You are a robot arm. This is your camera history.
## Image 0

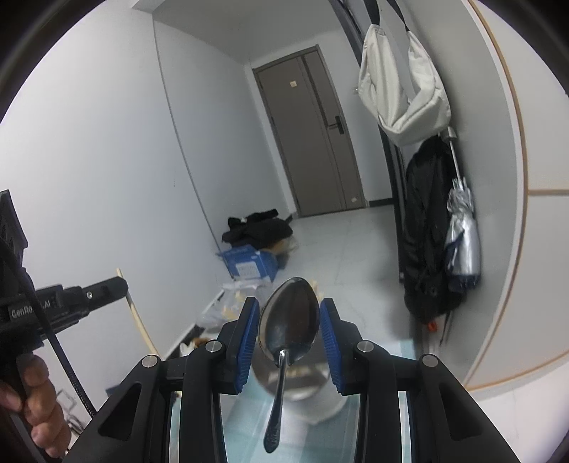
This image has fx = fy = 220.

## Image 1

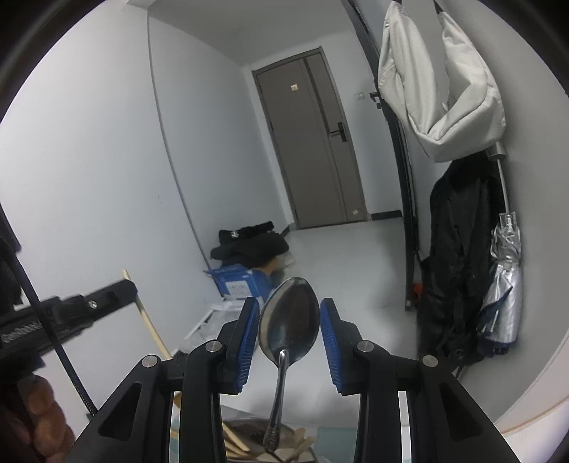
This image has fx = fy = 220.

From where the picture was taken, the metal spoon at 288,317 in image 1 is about eleven centimetres away.
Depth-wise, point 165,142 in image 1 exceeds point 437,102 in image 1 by eighty-one centimetres.
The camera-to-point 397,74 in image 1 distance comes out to twenty-three centimetres.
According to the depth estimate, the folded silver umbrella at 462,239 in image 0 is thirty-two centimetres from the camera.
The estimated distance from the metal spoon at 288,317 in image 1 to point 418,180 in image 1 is one hundred twenty-two centimetres.
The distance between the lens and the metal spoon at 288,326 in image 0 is eleven centimetres.
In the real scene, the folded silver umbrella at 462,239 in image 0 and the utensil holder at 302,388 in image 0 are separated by thirty-seven centimetres, point to point.
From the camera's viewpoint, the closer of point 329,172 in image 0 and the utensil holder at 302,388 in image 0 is the utensil holder at 302,388 in image 0.
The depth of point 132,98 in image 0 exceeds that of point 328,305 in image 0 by sixty-eight centimetres.
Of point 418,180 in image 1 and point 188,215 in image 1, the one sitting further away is point 188,215 in image 1.
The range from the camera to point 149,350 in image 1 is eighty-one centimetres.
